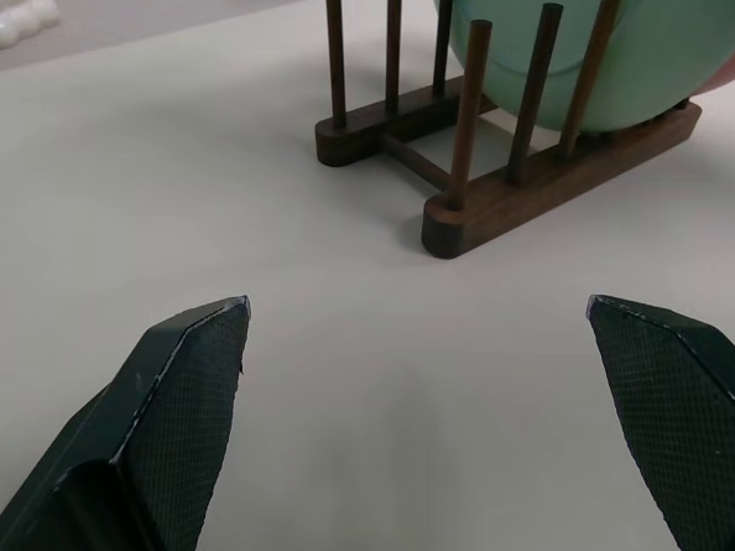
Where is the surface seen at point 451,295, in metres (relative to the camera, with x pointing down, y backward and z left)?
(0.008, -0.198, -0.034)

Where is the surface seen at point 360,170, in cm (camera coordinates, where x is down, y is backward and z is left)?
(-5.8, -27.1, 0.4)

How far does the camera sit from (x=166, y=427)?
6.6 cm

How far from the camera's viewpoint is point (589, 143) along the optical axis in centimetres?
26.0

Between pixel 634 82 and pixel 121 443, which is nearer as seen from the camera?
pixel 121 443

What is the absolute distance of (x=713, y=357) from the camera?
0.07 meters

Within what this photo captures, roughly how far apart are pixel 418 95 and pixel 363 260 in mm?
147

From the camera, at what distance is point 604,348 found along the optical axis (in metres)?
0.10

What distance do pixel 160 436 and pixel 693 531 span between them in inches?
3.00

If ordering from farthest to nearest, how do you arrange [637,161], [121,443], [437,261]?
1. [637,161]
2. [437,261]
3. [121,443]

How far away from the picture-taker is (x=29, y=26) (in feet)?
1.41

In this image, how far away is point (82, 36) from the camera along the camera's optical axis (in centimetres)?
44.0

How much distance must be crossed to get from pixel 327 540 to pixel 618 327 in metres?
0.09

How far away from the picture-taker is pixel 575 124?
23.3 cm

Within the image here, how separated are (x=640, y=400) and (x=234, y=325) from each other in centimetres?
7.5

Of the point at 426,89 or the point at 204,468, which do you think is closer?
the point at 204,468

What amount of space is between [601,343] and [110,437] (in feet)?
0.29

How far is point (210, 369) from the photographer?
81mm

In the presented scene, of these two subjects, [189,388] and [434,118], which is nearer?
[189,388]

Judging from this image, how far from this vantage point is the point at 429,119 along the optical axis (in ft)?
0.99

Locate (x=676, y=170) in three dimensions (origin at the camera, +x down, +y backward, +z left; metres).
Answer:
(-0.059, -0.271, -0.174)

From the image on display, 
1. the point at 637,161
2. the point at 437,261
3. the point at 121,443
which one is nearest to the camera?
the point at 121,443
